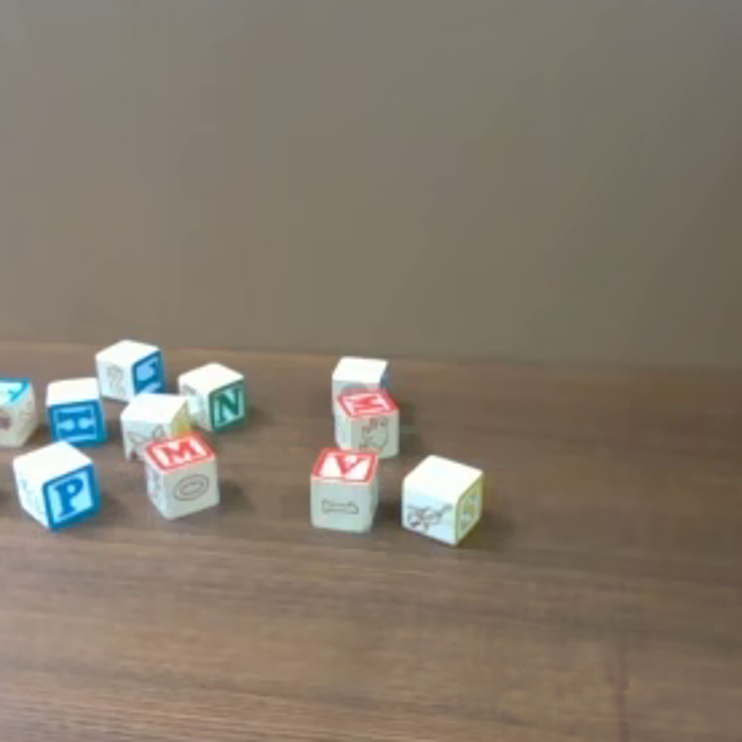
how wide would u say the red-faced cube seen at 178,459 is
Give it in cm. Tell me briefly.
The true width of the red-faced cube seen at 178,459 is 3.4 centimetres.

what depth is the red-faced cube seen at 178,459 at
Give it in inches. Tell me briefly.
Measured from the camera, the red-faced cube seen at 178,459 is 17.6 inches away.

